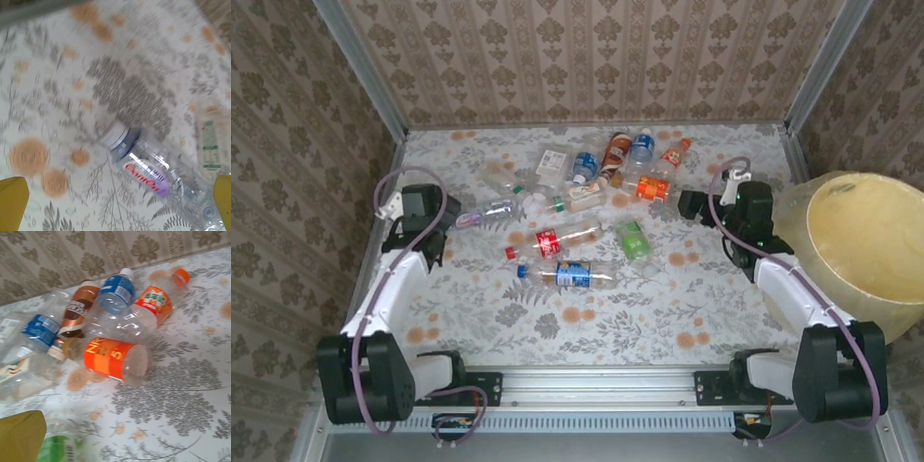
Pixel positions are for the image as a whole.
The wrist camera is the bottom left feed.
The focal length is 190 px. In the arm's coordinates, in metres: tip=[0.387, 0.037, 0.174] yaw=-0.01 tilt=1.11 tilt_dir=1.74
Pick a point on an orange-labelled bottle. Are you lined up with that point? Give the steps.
Orange-labelled bottle: at (115, 359)
Where the gripper would land, going straight down: (184, 454)
Offset right in the image ≈ -0.063 m
Offset up in the image ≈ 0.104 m
Image right, in the arm's axes = (cos(yaw), sin(yaw)) = (cos(-0.01), sin(-0.01)) = (1.000, -0.010)
Image up, in the arm's axes = (-sin(yaw), cos(yaw)) = (0.010, 1.000)
Move = offset right · image right + offset up · image up = -0.063 · (1.000, -0.010) + 0.104 · (0.010, 1.000) = (-0.062, 0.105) m
Goal = tip + move = (0.387, 0.037) + (-0.062, 0.105) = (0.325, 0.142) m
Distance to move = √((-0.062)² + 0.105²) = 0.122 m
Lined up (within 0.02 m)? 0.122 ≥ 0.02, so no
